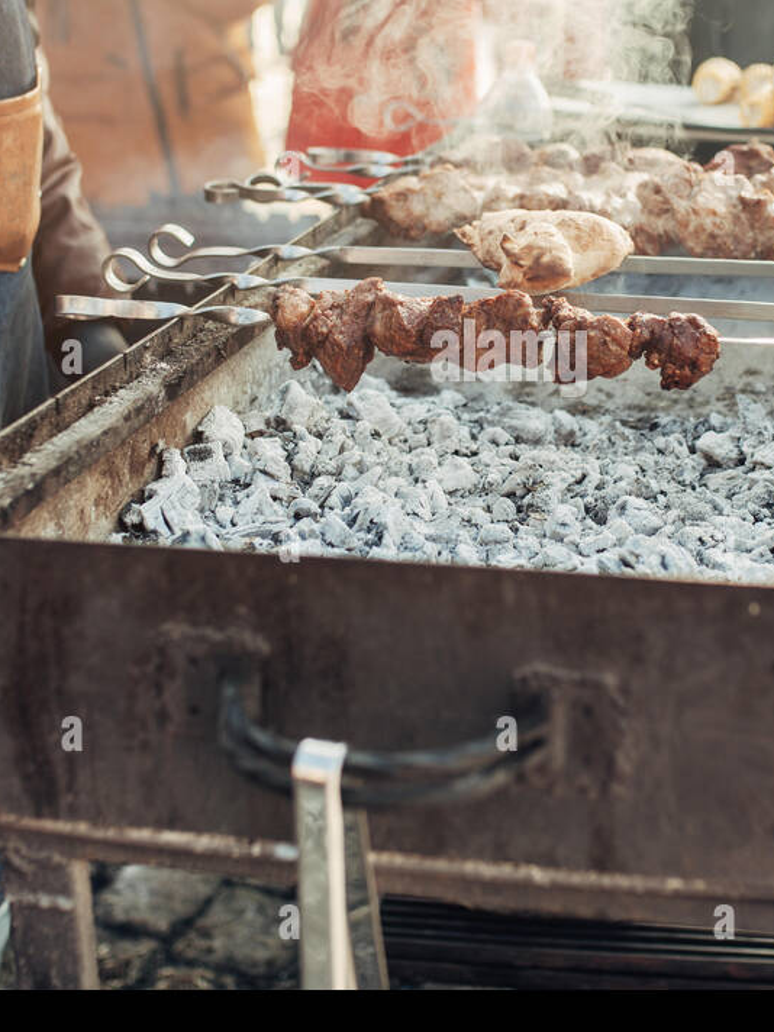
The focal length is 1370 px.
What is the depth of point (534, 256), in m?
2.654
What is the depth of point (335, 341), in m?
2.361
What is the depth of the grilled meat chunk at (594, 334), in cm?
234.0
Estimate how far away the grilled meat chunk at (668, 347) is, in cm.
233.4
